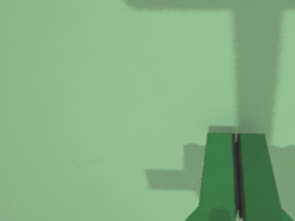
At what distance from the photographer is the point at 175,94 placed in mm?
105

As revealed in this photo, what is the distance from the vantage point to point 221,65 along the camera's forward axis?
91mm

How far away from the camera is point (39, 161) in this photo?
0.16 meters

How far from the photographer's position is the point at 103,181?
0.546ft
